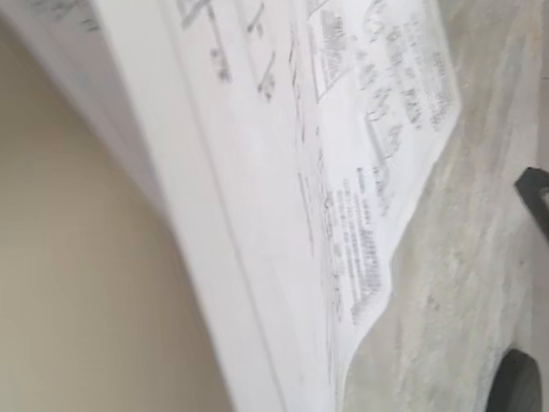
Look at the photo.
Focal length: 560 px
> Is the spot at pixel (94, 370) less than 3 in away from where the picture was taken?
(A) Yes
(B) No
B
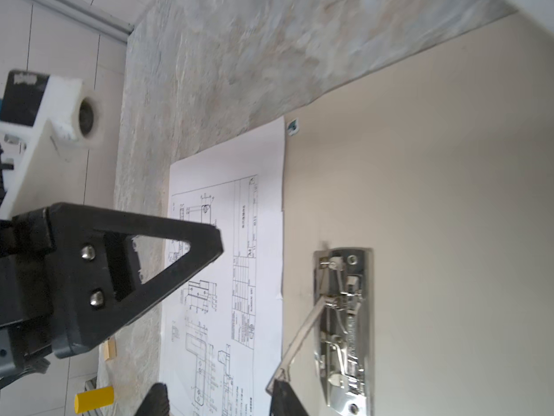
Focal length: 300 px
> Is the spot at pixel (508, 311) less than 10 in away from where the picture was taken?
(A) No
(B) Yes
B
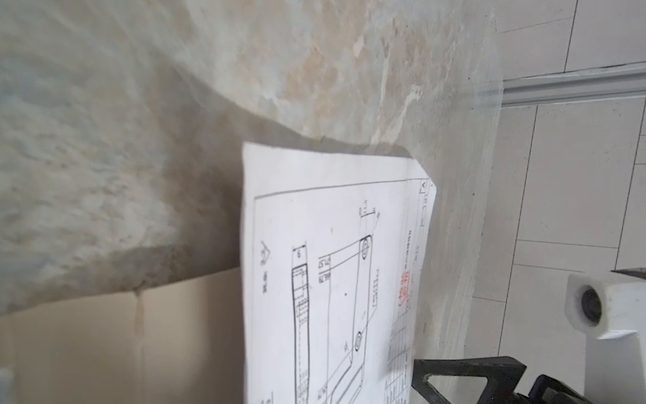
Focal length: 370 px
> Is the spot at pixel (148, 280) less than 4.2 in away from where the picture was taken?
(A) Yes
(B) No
A
